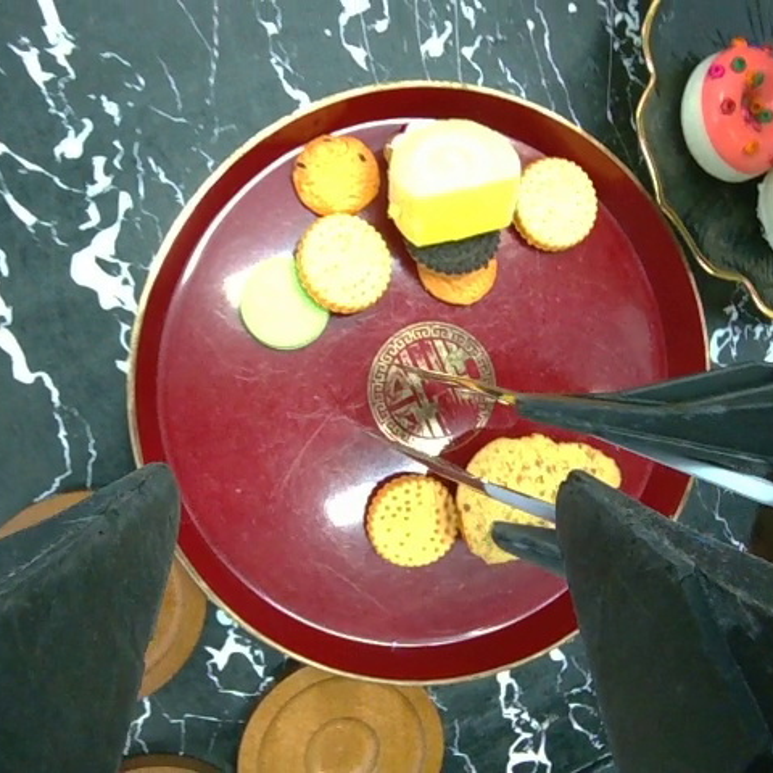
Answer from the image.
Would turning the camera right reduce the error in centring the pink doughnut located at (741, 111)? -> yes
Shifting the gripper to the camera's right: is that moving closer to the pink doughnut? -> yes
